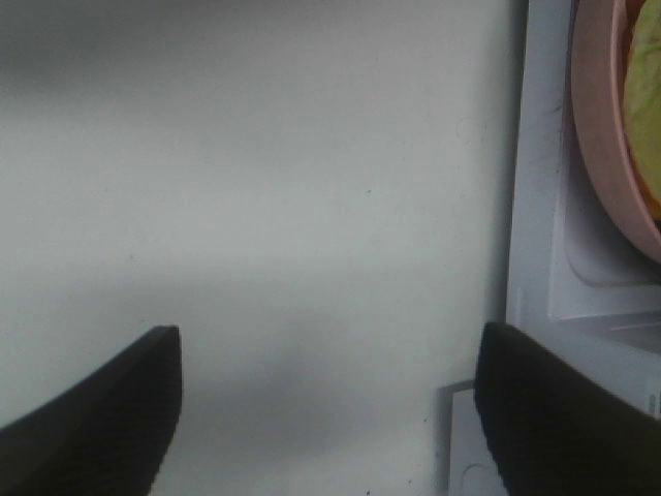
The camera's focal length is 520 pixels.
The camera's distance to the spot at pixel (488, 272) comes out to 307 millimetres.
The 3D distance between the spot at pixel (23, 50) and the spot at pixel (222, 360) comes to 153 millimetres.
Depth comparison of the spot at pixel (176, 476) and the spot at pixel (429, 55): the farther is the spot at pixel (429, 55).
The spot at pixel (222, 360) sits 242 millimetres from the camera.
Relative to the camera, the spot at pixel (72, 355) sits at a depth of 215 millimetres.
